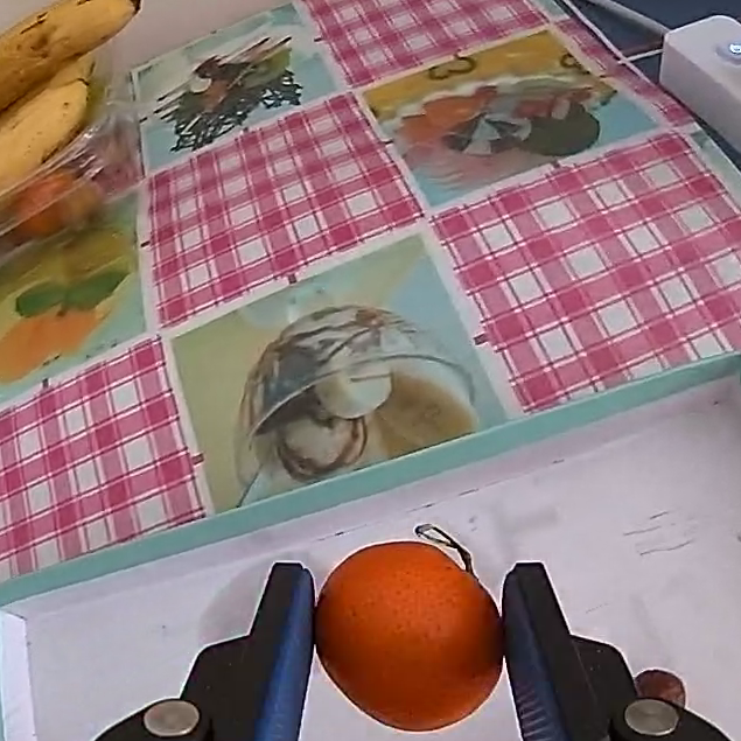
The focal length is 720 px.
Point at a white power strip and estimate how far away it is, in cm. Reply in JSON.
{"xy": [711, 58], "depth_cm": 29.0}
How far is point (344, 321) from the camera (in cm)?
28.3
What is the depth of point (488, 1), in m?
0.381
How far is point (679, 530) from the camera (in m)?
0.221
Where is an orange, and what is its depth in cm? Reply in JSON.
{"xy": [406, 628], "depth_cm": 11.3}
